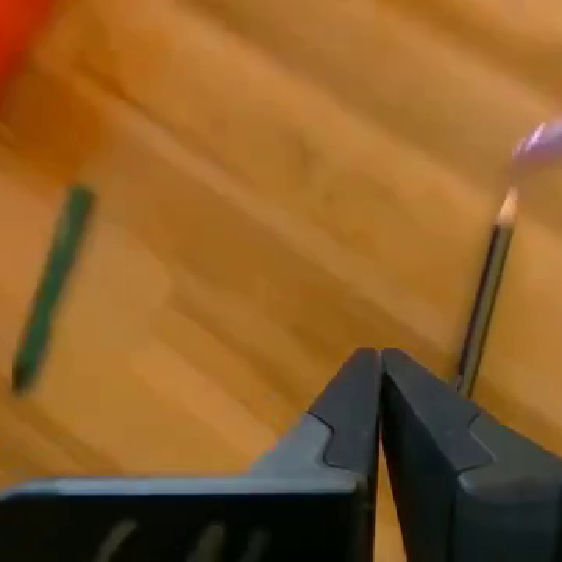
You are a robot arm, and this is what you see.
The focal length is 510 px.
Which half of the picture would contain the green crayon, left or right, after a flip that keeps the top and bottom edges where they are?
Right

If the robot turned its wrist camera as little as possible so that the green crayon ended up dead centre, would it turn left or right?
Left

